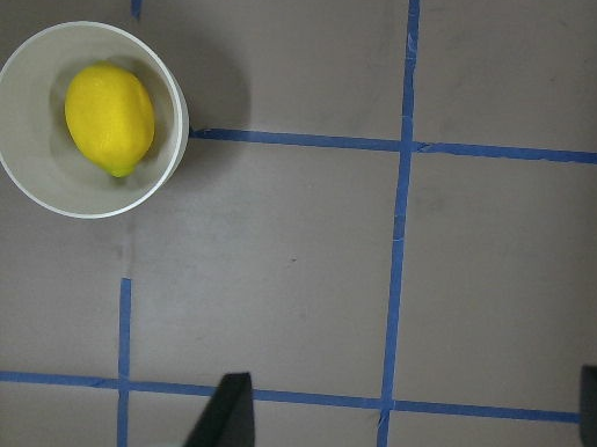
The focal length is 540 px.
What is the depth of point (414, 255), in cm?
48.9
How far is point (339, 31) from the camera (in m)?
0.473
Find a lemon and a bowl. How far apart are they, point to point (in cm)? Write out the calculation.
Lemon: at (109, 115), depth ≈ 42.5 cm
Bowl: at (42, 159), depth ≈ 44.4 cm
Difference in the image plane ≈ 7.4 cm
Depth difference = 44.4 - 42.5 = 1.9 cm
Total distance = √(difference in the image plane² + depth difference²) = √(7.4² + 1.9²) = 7.6 cm
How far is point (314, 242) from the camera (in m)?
0.490
